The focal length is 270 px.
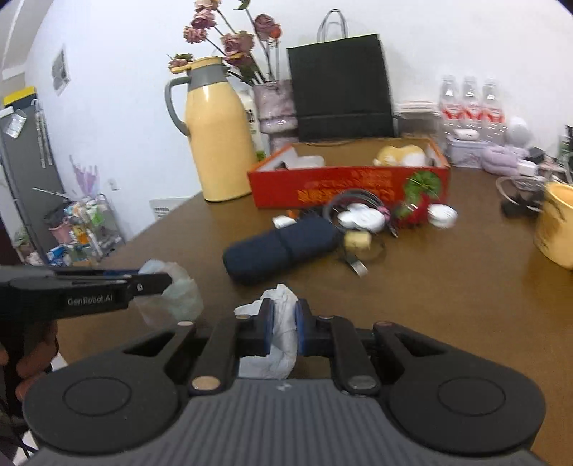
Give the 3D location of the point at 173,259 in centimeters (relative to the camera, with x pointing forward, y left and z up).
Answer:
(38.4, 17.4, -2.8)

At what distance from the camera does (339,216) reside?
0.38 meters

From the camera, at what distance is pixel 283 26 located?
60.5 centimetres

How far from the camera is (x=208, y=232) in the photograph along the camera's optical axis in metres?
0.44

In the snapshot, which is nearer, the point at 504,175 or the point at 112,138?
the point at 504,175

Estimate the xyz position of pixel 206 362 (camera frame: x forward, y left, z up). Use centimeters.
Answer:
(6.4, 2.2, -3.3)

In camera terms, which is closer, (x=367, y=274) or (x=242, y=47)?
(x=367, y=274)

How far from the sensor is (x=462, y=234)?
29.9cm

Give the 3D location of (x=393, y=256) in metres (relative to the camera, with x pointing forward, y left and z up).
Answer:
(0.293, -0.124, -0.019)

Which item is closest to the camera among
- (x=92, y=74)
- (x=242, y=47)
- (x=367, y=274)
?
(x=367, y=274)

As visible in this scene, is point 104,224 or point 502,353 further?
point 104,224

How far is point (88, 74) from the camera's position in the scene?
1.04m

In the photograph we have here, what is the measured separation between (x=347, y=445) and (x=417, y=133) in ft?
2.19

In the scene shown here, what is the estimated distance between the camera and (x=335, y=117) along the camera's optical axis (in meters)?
0.62

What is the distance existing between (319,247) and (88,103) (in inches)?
69.37

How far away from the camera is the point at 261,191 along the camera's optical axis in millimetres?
457

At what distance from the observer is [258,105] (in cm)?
66.9

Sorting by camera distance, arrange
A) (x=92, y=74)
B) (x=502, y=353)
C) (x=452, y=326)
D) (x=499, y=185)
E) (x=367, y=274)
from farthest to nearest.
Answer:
(x=92, y=74) > (x=499, y=185) > (x=367, y=274) > (x=452, y=326) > (x=502, y=353)

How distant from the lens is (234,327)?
0.09 metres

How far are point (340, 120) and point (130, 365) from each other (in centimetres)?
67.6

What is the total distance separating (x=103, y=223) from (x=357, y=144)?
176.9 cm

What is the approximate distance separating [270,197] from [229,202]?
0.426ft

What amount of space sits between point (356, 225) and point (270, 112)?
1.596 ft
